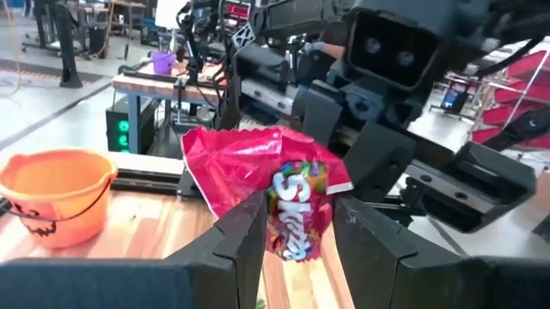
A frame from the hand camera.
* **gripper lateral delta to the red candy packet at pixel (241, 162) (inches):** left by 0.9
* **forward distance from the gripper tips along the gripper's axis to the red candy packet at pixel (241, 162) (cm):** 0.6
